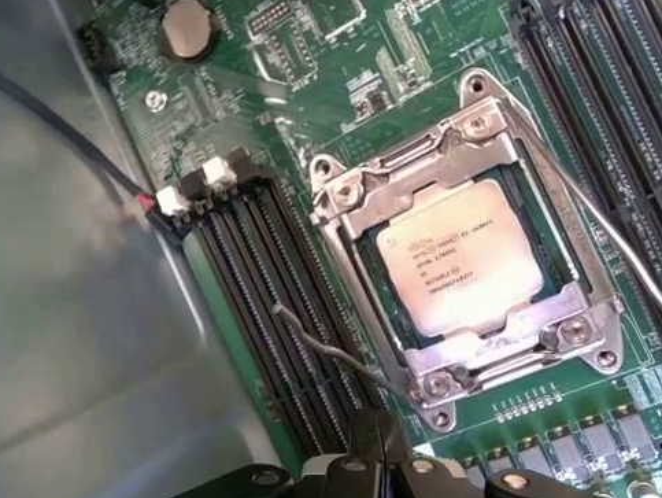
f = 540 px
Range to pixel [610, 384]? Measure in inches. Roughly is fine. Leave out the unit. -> 6
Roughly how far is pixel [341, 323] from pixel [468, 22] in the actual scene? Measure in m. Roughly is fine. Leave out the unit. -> 0.10
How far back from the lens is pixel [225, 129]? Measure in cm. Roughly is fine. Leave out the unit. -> 20
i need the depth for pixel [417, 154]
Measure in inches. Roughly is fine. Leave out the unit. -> 7
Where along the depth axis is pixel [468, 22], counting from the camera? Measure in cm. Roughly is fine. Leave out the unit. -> 17
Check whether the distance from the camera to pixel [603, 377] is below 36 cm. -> yes
